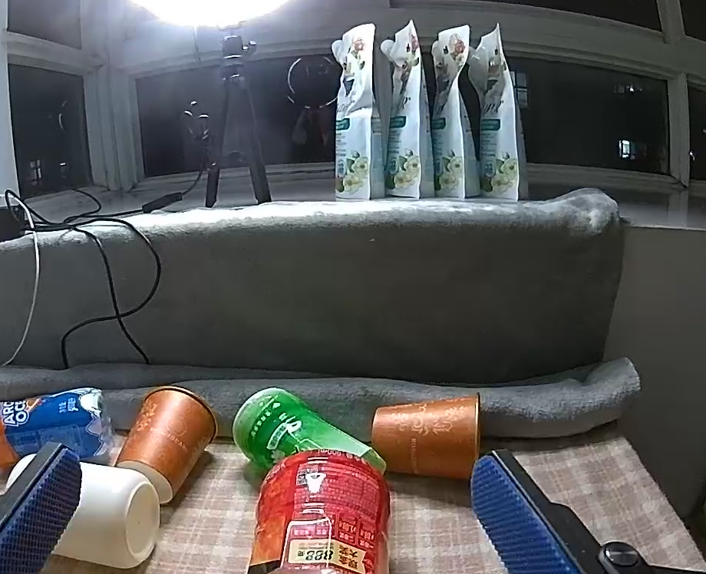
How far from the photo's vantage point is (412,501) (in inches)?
13.24

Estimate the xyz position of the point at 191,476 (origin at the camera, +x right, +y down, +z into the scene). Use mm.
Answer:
(-134, 162, 362)

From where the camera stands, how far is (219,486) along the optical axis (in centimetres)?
35.3

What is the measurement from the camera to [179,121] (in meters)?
1.150

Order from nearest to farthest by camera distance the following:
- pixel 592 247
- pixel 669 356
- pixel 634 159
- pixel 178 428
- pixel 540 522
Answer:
pixel 540 522 → pixel 178 428 → pixel 592 247 → pixel 669 356 → pixel 634 159

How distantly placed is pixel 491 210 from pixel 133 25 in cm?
109.0

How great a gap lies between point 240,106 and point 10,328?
0.372 meters

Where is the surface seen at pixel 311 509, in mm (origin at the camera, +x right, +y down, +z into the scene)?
(-19, 116, 229)

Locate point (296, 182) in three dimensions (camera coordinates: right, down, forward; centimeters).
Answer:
(-13.7, -26.5, 116.9)

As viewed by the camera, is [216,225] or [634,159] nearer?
[216,225]

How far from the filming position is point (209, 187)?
1.668ft

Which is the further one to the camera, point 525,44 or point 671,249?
point 525,44

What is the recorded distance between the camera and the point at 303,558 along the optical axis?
0.198 m

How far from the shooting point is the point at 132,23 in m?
1.005

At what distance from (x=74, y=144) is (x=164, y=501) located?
3.425ft

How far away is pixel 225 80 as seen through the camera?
0.480 meters

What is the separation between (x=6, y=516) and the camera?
0.063 metres

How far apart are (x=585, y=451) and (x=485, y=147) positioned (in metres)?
0.384

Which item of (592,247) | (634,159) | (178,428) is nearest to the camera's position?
(178,428)

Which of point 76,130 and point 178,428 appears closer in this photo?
point 178,428

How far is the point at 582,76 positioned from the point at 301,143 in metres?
0.805

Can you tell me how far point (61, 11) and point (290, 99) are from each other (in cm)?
64.6

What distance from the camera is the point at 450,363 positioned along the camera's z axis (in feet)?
1.494
